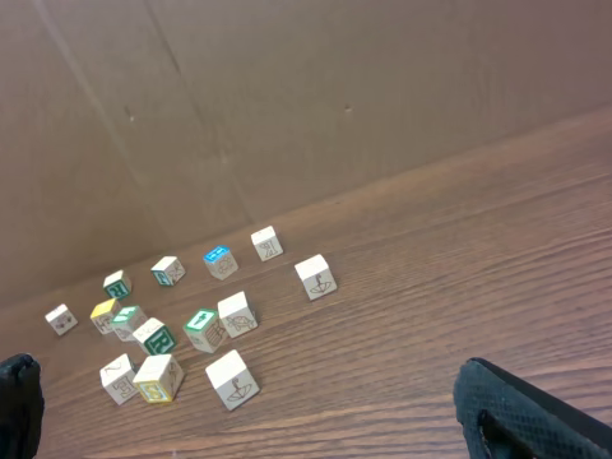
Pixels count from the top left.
Before grasping the pale block at column 235, row 386, does the gripper need to go left?
Answer: Yes
What is the remaining forward travel for the fingers to reach the pale block at column 235, row 386? In cm, please. Roughly is fine. Number only.
Answer: 18
The pale block at column 235, row 386 - up or down from the gripper axis in the wrist image?
Answer: down
